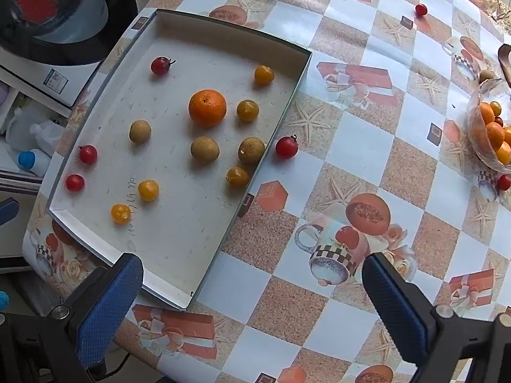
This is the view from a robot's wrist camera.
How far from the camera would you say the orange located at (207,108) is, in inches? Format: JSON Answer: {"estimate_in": 9.7}
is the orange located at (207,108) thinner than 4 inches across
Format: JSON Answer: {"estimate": true}
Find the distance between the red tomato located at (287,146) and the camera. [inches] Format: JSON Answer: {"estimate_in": 9.9}
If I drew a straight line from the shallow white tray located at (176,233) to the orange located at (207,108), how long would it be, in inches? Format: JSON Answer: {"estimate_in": 5.1}
